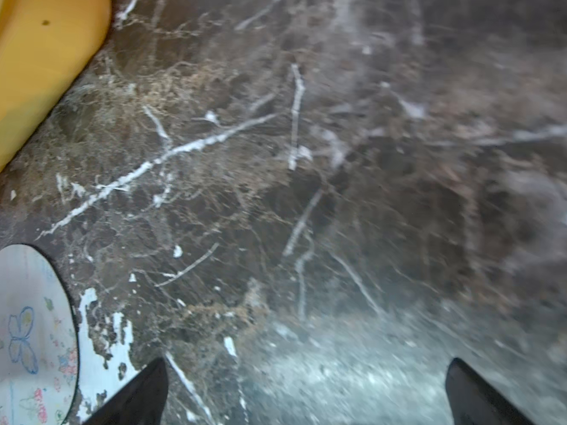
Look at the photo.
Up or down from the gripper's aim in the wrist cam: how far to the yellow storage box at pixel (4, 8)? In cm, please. 9.7 centimetres up
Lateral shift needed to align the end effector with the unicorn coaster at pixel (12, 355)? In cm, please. 29.2 centimetres left
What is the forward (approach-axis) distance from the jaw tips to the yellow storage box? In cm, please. 12.3 centimetres
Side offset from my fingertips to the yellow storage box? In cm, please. 17.2 centimetres left
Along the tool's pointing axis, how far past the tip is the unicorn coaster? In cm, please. 11.8 centimetres
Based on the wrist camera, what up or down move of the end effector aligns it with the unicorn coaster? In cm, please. 18.5 centimetres down
